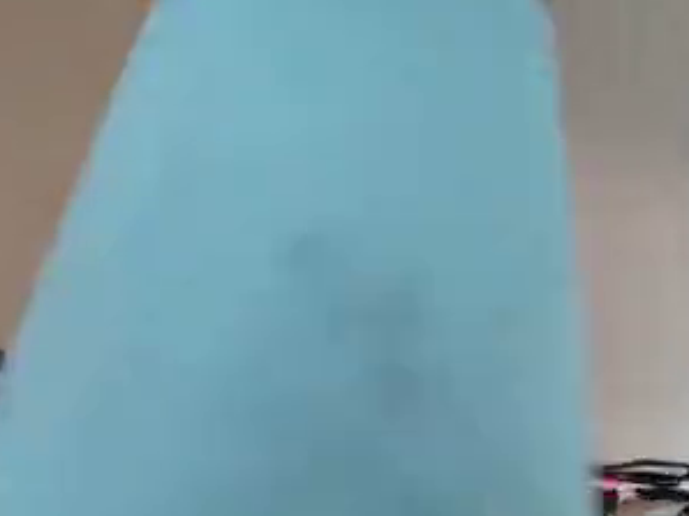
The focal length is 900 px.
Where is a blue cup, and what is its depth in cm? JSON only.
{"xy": [304, 311], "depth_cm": 8.3}
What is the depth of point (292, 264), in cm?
8.5
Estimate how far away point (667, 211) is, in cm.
19.3
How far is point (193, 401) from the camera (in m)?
0.08
